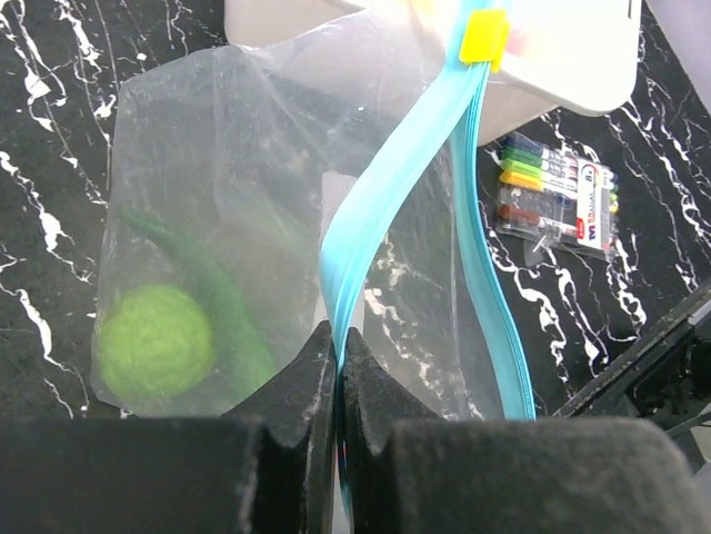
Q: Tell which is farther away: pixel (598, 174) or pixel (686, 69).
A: pixel (686, 69)
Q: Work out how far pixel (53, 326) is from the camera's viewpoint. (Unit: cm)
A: 32.3
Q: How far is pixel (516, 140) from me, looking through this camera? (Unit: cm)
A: 47.7
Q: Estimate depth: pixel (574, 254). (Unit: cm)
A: 49.3
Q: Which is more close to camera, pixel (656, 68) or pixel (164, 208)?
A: pixel (164, 208)
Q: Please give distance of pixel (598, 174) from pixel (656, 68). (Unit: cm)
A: 20.4
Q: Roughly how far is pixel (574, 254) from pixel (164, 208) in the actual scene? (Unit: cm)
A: 39.4
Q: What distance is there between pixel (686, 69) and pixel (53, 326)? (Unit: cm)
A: 74.9
